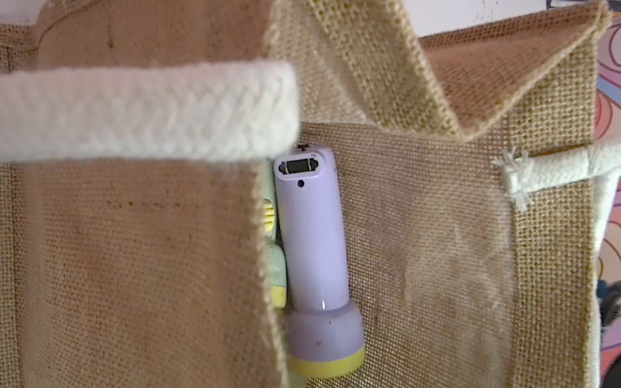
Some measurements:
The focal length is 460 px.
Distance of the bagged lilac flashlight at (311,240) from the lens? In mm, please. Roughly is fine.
271

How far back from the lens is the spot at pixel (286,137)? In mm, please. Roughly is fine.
73

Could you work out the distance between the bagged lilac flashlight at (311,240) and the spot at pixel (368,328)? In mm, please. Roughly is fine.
61

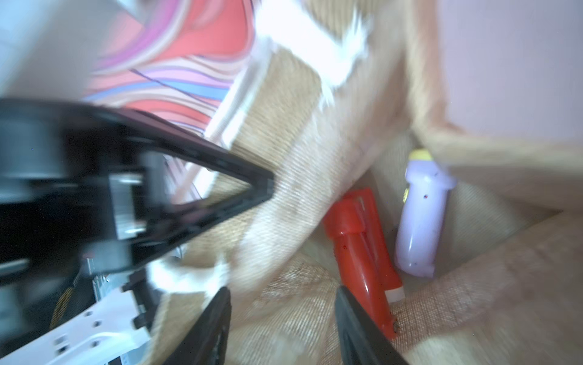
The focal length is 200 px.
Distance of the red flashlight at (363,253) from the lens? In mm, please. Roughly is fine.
204

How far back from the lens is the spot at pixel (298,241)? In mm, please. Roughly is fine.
152

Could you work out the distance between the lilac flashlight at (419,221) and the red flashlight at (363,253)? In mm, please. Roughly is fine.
69

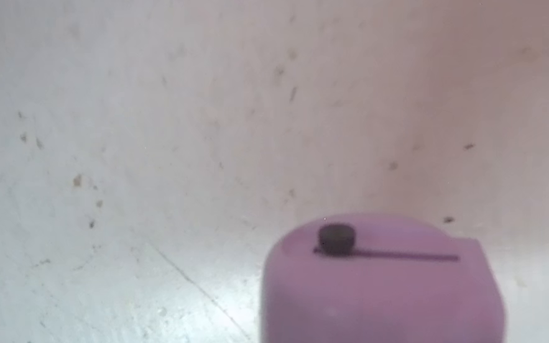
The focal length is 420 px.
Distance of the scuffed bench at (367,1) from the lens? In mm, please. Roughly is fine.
120

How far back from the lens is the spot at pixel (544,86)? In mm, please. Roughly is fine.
112

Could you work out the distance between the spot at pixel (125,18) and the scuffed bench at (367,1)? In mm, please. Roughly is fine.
71

